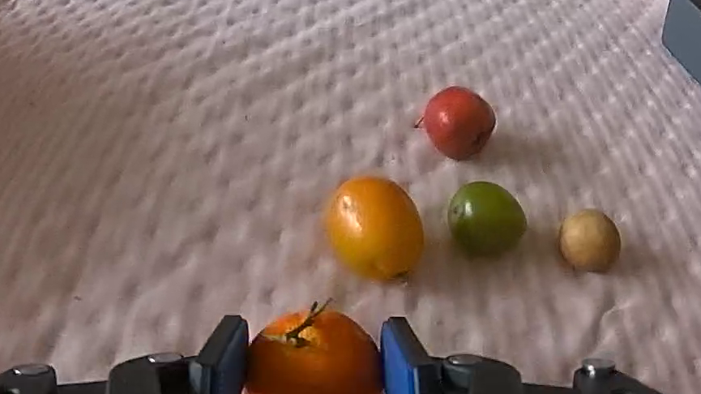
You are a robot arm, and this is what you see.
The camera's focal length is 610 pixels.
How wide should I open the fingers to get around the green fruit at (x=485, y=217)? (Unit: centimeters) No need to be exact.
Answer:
Around 3 cm.
